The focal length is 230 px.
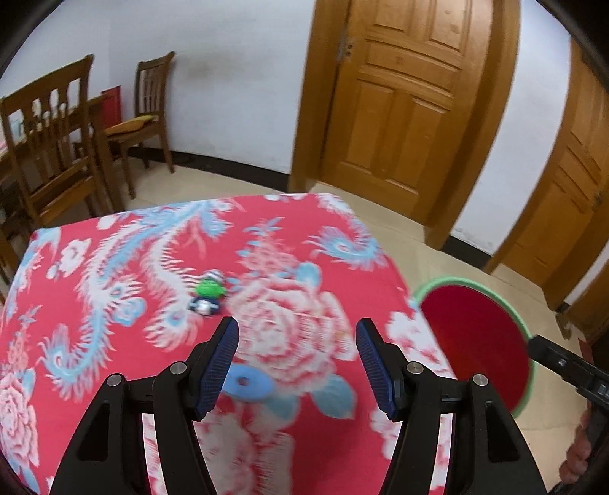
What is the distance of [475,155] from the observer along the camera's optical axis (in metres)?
0.813

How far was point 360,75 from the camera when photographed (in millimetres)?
994

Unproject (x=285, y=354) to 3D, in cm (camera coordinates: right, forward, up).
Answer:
(-1.2, 18.3, -7.8)

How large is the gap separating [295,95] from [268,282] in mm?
1153

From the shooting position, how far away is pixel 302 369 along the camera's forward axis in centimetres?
17.6

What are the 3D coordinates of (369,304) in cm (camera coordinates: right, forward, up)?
(7.2, 23.0, -4.4)

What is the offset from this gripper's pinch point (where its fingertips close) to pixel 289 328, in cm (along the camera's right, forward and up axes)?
(-0.8, 7.0, -2.5)

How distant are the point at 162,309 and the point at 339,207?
0.918 ft

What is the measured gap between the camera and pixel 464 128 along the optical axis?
2.940ft

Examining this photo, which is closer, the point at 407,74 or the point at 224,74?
the point at 407,74

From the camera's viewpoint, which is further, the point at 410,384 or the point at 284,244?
the point at 284,244

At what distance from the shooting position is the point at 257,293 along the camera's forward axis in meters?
0.223

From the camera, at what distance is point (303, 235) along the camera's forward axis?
0.962 ft

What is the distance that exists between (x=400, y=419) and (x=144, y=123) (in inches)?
69.64

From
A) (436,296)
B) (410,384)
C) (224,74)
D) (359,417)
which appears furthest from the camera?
(224,74)

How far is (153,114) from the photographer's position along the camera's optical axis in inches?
45.99

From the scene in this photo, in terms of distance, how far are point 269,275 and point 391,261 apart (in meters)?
0.146

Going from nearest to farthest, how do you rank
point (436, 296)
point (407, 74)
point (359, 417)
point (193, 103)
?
point (359, 417), point (436, 296), point (407, 74), point (193, 103)

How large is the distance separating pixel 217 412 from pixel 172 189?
153.0 cm

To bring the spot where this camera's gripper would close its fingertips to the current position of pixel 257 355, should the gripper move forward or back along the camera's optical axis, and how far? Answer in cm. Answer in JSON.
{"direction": "forward", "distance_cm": 4.9}

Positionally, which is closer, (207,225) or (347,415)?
(347,415)

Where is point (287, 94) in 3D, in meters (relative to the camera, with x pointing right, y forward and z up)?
(-0.061, 0.999, 0.863)

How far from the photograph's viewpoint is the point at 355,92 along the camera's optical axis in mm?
1073

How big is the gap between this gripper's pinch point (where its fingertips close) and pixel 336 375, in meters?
0.080

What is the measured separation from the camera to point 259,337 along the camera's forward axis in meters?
0.191

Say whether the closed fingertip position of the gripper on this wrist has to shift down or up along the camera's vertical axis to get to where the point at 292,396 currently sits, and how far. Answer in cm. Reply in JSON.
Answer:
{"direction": "down", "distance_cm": 7.0}

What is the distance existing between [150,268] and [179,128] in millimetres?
1637
